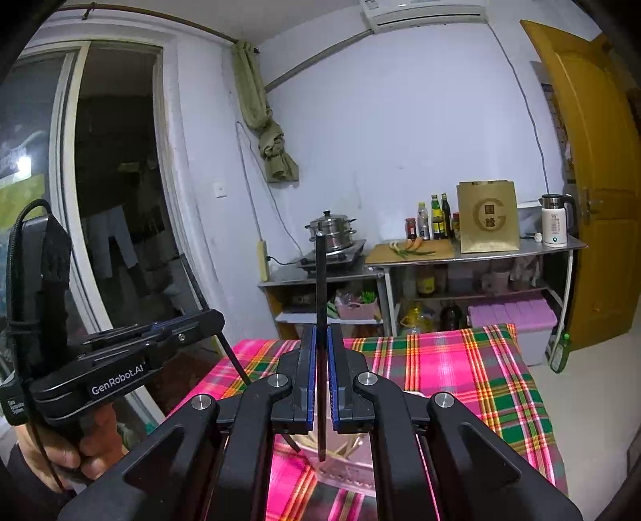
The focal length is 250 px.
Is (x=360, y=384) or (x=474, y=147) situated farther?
(x=474, y=147)

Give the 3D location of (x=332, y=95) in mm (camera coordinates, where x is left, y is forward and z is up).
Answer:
(-89, 1347, 1149)

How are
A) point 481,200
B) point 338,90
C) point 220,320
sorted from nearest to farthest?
point 220,320 → point 481,200 → point 338,90

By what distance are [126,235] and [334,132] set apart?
2327mm

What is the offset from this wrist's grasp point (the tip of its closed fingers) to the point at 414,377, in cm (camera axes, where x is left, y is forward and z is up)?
(-19.6, 32.0, -18.8)

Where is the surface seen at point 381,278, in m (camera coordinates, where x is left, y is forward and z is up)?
(-0.301, 1.161, -0.045)

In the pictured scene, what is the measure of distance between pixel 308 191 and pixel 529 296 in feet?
5.314

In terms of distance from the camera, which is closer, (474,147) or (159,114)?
(159,114)

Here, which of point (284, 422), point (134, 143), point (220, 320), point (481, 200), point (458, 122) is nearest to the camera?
point (284, 422)

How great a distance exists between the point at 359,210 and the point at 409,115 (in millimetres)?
714

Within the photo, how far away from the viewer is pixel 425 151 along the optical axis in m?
1.264

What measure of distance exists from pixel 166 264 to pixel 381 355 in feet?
9.758

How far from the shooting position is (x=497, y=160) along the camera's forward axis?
3.546 ft

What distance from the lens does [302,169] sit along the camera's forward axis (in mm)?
1623

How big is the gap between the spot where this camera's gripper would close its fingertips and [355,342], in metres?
0.534

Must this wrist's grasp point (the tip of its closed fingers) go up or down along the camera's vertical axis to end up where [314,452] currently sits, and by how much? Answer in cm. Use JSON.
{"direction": "down", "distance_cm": 18.3}

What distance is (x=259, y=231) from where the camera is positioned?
146.2 cm

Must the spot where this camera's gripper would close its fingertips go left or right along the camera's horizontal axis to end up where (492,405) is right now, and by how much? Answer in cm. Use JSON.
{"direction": "right", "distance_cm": 30.1}

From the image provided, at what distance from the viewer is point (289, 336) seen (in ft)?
5.323

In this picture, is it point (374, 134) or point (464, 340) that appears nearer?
point (464, 340)

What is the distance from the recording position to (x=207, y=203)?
1154mm

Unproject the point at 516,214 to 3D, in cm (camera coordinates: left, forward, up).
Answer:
(-86.0, 80.2, 23.7)

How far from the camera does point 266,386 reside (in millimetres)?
75

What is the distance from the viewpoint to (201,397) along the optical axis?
0.217 feet

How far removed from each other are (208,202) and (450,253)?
1.221 m

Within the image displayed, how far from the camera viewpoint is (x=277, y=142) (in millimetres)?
1484

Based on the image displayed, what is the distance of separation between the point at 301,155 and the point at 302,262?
791 millimetres
